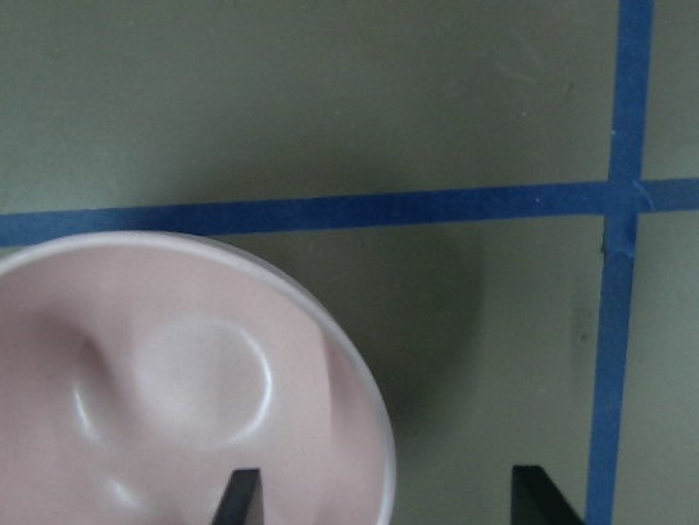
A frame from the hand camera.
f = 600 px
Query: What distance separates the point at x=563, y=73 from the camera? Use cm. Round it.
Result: 17 cm
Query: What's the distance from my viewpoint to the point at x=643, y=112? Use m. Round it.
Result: 0.18 m
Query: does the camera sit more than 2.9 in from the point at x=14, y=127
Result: yes
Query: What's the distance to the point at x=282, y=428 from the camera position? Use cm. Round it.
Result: 19 cm
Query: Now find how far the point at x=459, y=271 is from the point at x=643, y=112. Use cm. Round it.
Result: 7 cm
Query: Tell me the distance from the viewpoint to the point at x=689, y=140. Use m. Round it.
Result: 0.18 m
